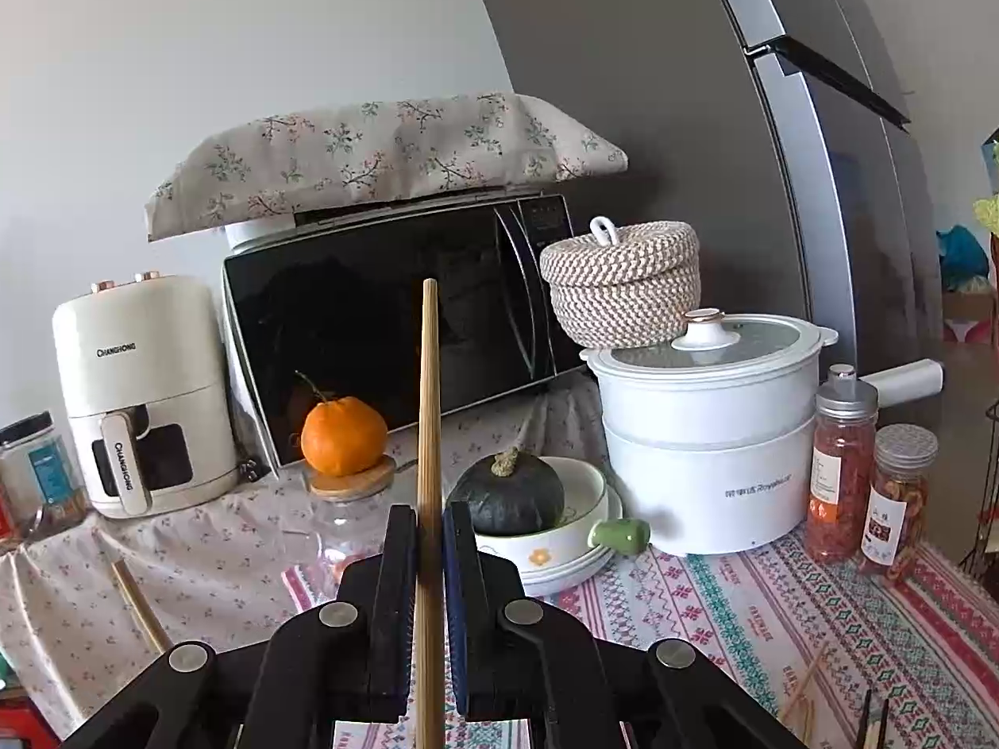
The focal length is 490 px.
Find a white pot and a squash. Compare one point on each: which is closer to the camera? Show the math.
White pot: pixel (717, 499), depth ≈ 34.2 cm
Squash: pixel (342, 435), depth ≈ 42.4 cm
Depths: 34.2 < 42.4
Closer to the camera: white pot
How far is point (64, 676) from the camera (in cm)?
42.7
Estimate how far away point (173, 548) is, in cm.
52.5
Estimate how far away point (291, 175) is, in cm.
46.6
